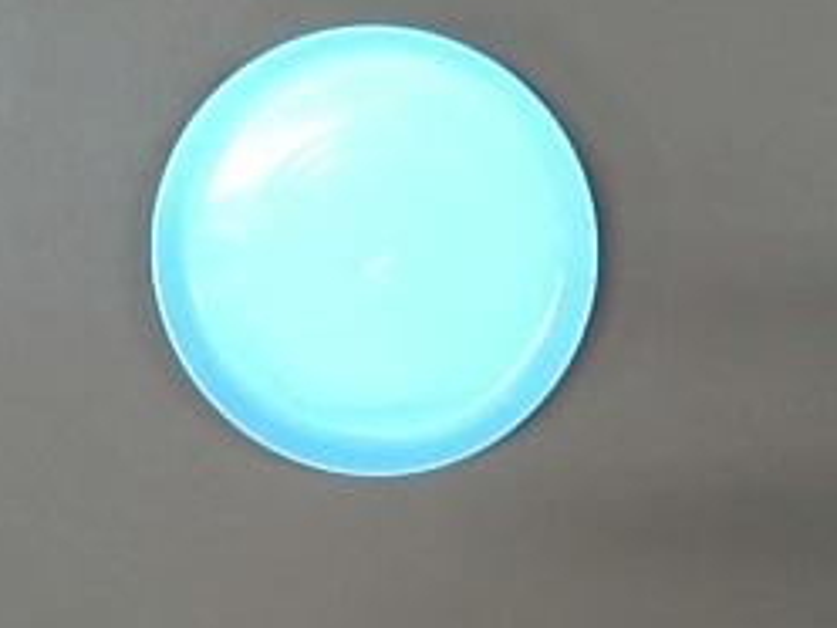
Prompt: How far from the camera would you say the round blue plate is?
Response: 0.552 metres

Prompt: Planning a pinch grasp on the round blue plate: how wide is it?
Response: 0.185 metres

